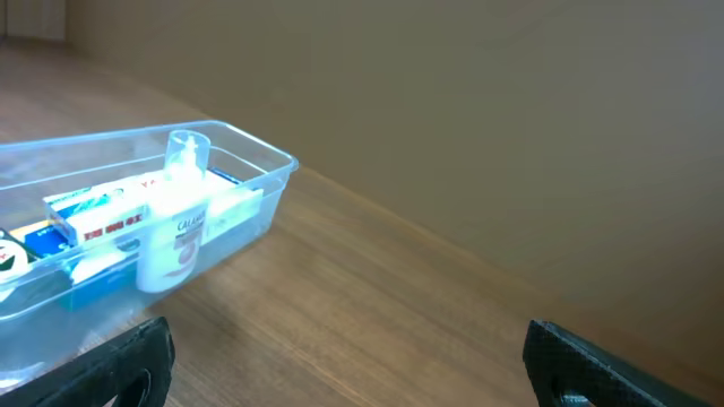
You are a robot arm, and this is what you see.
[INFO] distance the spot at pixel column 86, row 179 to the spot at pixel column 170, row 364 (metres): 0.320
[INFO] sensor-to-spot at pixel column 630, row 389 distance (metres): 0.061
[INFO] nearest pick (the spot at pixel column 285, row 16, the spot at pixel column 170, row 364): spot at pixel column 170, row 364
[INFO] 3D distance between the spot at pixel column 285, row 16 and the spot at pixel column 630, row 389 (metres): 0.681
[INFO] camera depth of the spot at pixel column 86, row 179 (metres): 0.335
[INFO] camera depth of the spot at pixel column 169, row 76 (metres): 0.764
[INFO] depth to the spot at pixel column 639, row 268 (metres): 0.527
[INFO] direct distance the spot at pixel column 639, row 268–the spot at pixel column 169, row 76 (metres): 0.914
